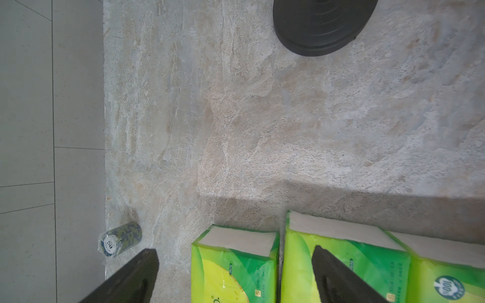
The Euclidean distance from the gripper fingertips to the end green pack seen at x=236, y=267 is 9.3 centimetres.
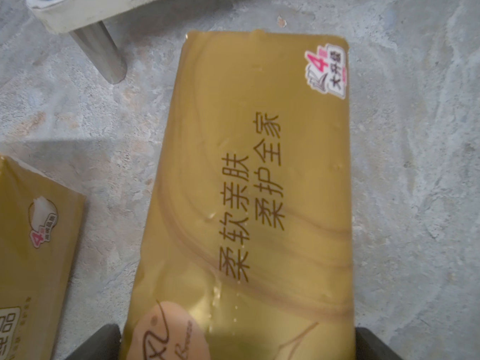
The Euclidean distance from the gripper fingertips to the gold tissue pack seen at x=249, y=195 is 5.3 centimetres.
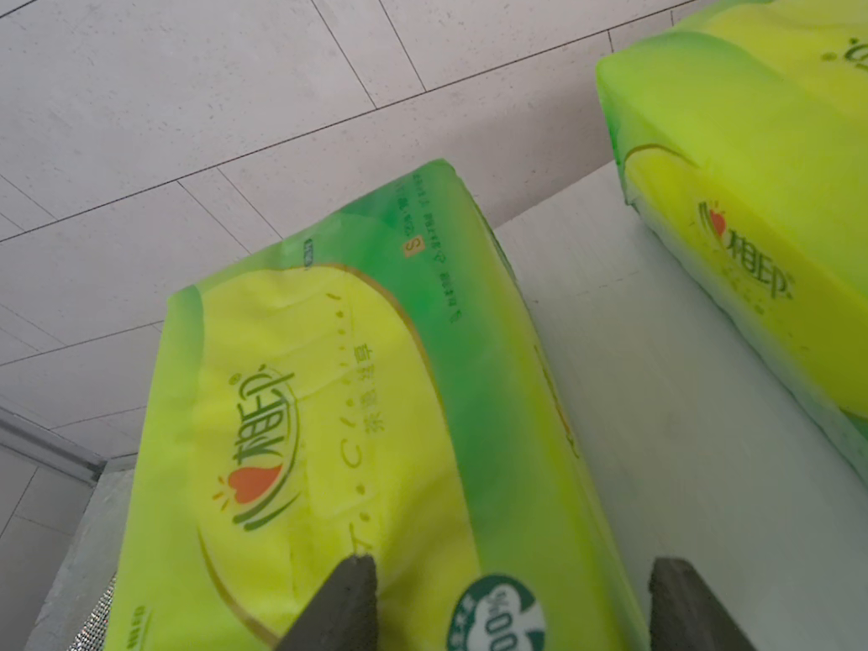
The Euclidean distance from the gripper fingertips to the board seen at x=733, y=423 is 8.8 centimetres.
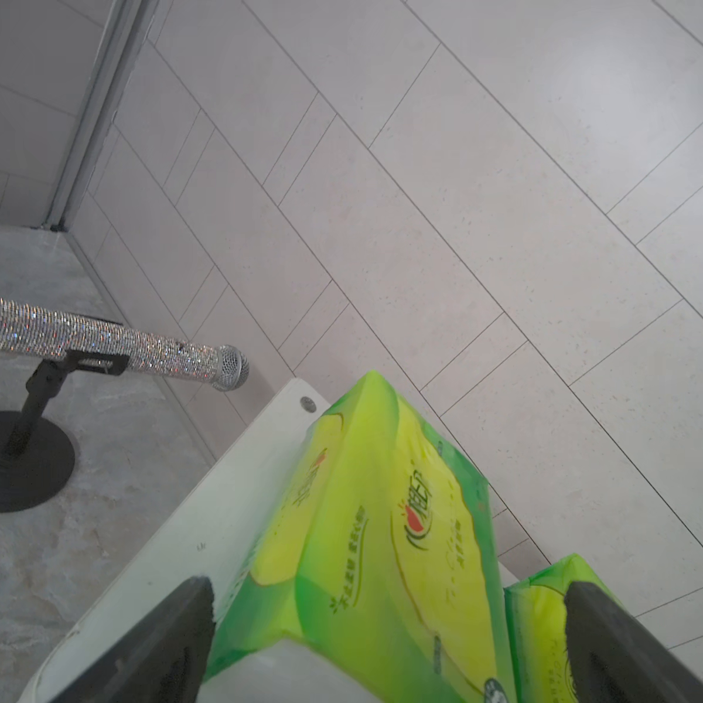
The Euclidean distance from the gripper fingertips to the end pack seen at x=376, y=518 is 4.4 centimetres.
